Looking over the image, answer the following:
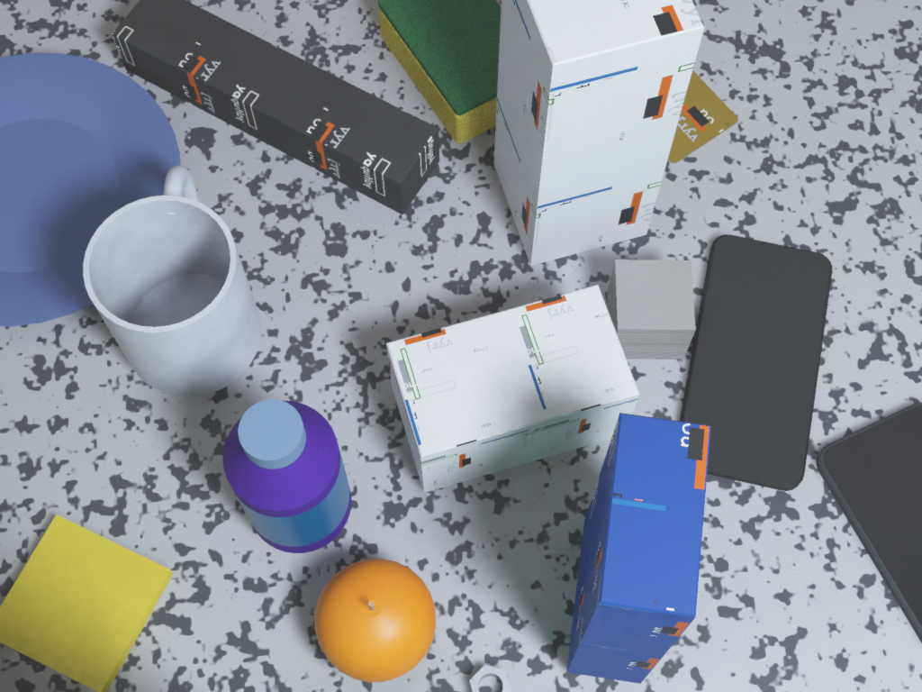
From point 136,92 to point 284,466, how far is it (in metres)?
0.307

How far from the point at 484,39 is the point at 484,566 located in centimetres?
31.5

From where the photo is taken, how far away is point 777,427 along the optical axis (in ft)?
2.386

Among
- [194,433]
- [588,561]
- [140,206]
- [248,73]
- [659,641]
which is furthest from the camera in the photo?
[248,73]

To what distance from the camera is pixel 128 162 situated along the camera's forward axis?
31.24 inches

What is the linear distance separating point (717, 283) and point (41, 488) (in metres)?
0.398

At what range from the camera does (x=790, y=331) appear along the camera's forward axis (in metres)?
0.750

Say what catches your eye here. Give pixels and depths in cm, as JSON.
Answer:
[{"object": "mug", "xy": [171, 284], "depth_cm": 76.6}, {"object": "sponge", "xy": [448, 57], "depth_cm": 78.7}]

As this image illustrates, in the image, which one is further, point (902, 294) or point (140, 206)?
point (902, 294)

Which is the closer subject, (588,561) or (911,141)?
(588,561)

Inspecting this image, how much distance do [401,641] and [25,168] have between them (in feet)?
1.240

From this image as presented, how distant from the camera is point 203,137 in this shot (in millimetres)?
809

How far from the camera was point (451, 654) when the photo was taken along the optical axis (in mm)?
687

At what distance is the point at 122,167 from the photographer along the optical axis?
0.794 meters

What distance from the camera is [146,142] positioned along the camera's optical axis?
2.603 ft

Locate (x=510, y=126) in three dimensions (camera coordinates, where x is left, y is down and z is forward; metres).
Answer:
(-0.027, -0.121, 0.722)

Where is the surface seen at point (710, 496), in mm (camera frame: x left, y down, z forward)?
(-137, 83, 720)

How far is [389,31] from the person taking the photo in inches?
31.99
